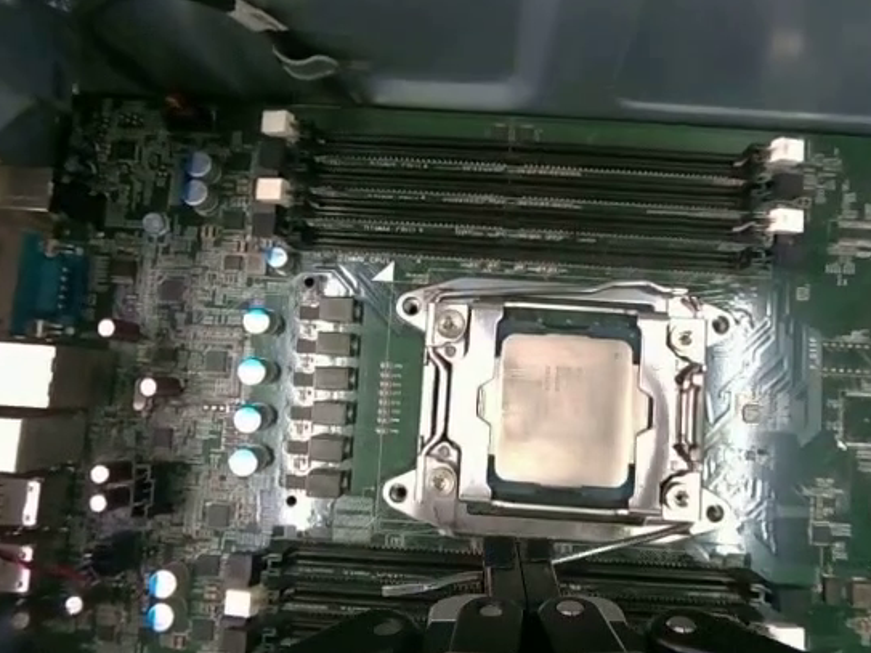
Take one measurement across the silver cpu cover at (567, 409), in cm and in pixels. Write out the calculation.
Actual span ≈ 8.2 cm
Edges: (423, 406), (702, 413)
Span in pixels = √((702 − 423)² + (413 − 406)²) = 279 px
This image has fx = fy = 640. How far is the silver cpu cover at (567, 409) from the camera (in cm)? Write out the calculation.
Distance = focal length × actual span ÷ span in pixels = 640 × 8.2 ÷ 279 = 18.8 cm
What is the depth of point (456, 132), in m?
0.199
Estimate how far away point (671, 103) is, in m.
0.191
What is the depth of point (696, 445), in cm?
18.5
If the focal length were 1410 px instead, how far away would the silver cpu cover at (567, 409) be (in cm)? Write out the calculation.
Distance = focal length × actual span ÷ span in pixels = 1410 × 8.2 ÷ 279 = 41.4 cm
